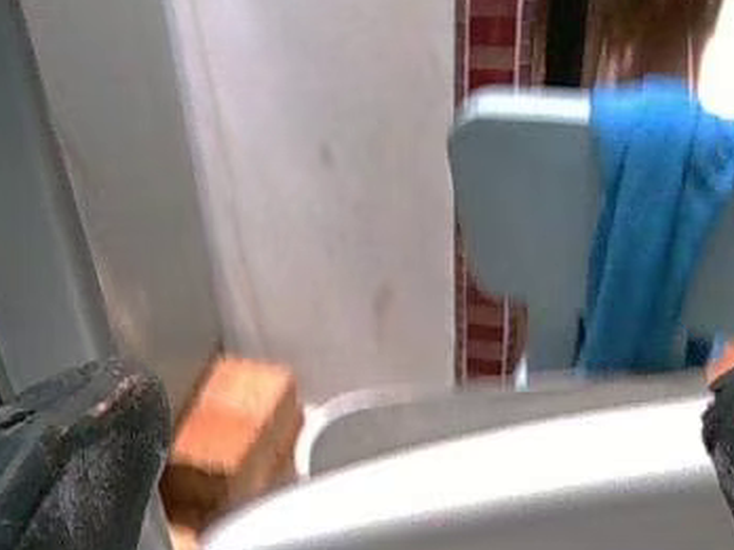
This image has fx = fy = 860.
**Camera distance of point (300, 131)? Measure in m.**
Roughly 0.959 metres.

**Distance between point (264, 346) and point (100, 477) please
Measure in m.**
It's about 1.067 metres.

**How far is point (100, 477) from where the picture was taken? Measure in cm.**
Point (100, 477) sits about 8.2 centimetres away.

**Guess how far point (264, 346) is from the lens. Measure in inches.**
44.9 inches from the camera.

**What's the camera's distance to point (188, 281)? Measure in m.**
About 0.951 metres.

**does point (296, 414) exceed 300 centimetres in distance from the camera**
nope

